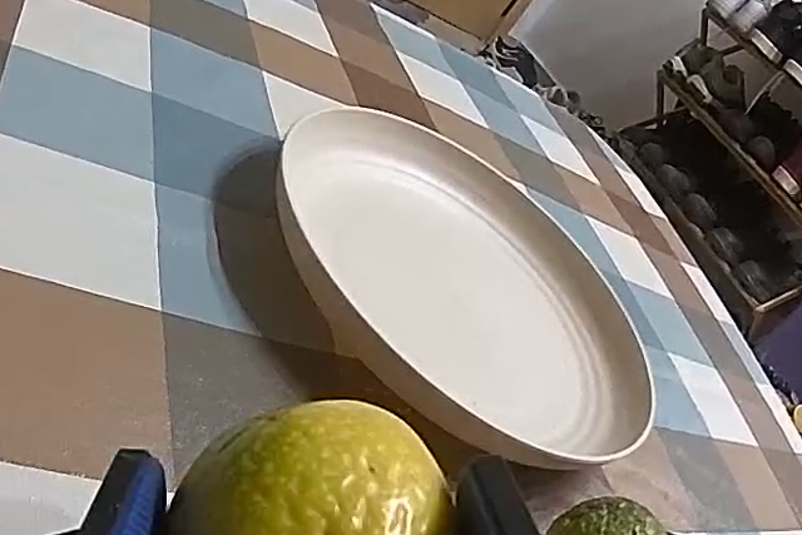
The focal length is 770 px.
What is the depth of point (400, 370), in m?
0.241
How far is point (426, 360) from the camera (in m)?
0.293
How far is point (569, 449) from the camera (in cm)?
29.6
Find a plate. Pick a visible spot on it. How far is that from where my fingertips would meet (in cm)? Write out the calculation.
Where the fingertips would meet: at (309, 473), depth ≈ 13.1 cm
Plate: at (458, 292), depth ≈ 34.0 cm
Ahead = object depth − fingertip depth = 34.0 − 13.1 = 20.9 cm
Right of the fingertips ≈ 6.6 cm
Down from the fingertips ≈ -2.6 cm
Total distance = √(ahead² + right² + down²) = √(20.9² + 6.6² + (-2.6)²) = 22.1 cm
